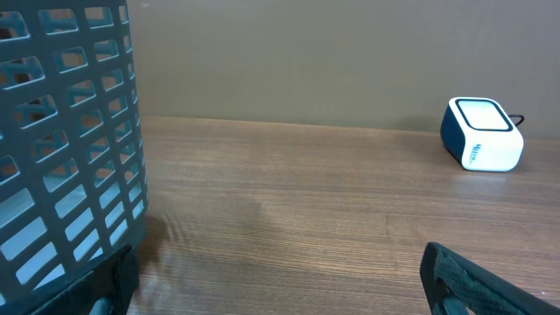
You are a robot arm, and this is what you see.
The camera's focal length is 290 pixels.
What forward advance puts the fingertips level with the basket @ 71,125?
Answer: It's 11 cm.
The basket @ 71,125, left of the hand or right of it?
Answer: Left, I think.
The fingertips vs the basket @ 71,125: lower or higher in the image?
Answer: The fingertips are lower in the image.
